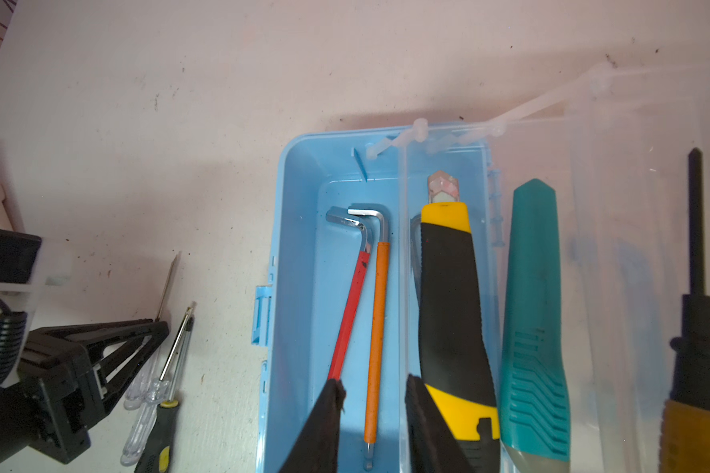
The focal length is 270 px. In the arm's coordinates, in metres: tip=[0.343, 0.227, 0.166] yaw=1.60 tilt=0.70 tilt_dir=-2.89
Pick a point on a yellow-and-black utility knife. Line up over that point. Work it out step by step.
Yellow-and-black utility knife: at (451, 311)
Where the gripper would land: (396, 336)
Offset right in the image ≈ 0.038 m
Offset up in the image ≈ 0.024 m
Image right, in the arm's axes = (cos(yaw), sin(yaw)) = (cos(1.60), sin(1.60)) = (-0.029, 1.000)
Image up, in the arm's axes = (-sin(yaw), cos(yaw)) = (-1.000, -0.029)
Move = offset right · image right + offset up · image up = 0.038 · (-0.029, 1.000) + 0.024 · (-1.000, -0.029) = (-0.025, 0.037) m
Target = tip + move = (0.343, 0.227) + (-0.025, 0.037) = (0.318, 0.264) m
Distance to move = √((-0.025)² + 0.037²) = 0.045 m
Lined up before the move (within 0.02 m)? 0.045 ≥ 0.02, so no
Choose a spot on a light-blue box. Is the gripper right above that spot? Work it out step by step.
Light-blue box: at (316, 311)
Where the gripper would land: (396, 336)
Offset right in the image ≈ -0.075 m
Offset up in the image ≈ 0.020 m
Image right, in the arm's axes = (cos(yaw), sin(yaw)) = (cos(1.60), sin(1.60)) = (-0.029, 1.000)
Image up, in the arm's axes = (-sin(yaw), cos(yaw)) = (-1.000, -0.029)
Move = offset right · image right + offset up · image up = -0.075 · (-0.029, 1.000) + 0.020 · (-1.000, -0.029) = (-0.018, -0.076) m
Target = tip + move = (0.343, 0.227) + (-0.018, -0.076) = (0.325, 0.151) m
Distance to move = √((-0.018)² + (-0.076)²) = 0.078 m
Lined up (within 0.02 m)? 0.078 ≥ 0.02, so no
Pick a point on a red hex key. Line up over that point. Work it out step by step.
Red hex key: at (351, 299)
Where the gripper would land: (396, 336)
Offset right in the image ≈ -0.040 m
Offset up in the image ≈ 0.031 m
Image right, in the arm's axes = (cos(yaw), sin(yaw)) = (cos(1.60), sin(1.60)) = (-0.029, 1.000)
Image up, in the arm's axes = (-sin(yaw), cos(yaw)) = (-1.000, -0.029)
Move = offset right · image right + offset up · image up = -0.040 · (-0.029, 1.000) + 0.031 · (-1.000, -0.029) = (-0.030, -0.041) m
Target = tip + move = (0.343, 0.227) + (-0.030, -0.041) = (0.313, 0.186) m
Distance to move = √((-0.030)² + (-0.041)²) = 0.051 m
Lined up before the move (within 0.02 m)? 0.051 ≥ 0.02, so no
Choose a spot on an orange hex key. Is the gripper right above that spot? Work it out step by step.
Orange hex key: at (377, 332)
Where the gripper would land: (396, 336)
Offset right in the image ≈ -0.018 m
Offset up in the image ≈ 0.004 m
Image right, in the arm's axes = (cos(yaw), sin(yaw)) = (cos(1.60), sin(1.60)) = (-0.029, 1.000)
Image up, in the arm's axes = (-sin(yaw), cos(yaw)) = (-1.000, -0.029)
Move = offset right · image right + offset up · image up = -0.018 · (-0.029, 1.000) + 0.004 · (-1.000, -0.029) = (-0.003, -0.018) m
Target = tip + move = (0.343, 0.227) + (-0.003, -0.018) = (0.340, 0.209) m
Distance to move = √((-0.003)² + (-0.018)²) = 0.018 m
Lined up (within 0.02 m)? 0.018 < 0.02, so yes
